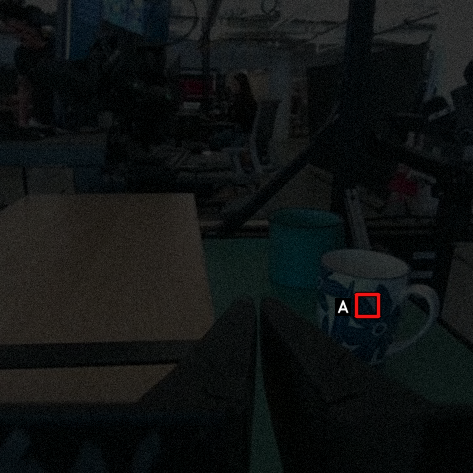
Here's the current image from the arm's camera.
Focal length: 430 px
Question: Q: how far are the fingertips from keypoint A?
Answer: 29.7 cm

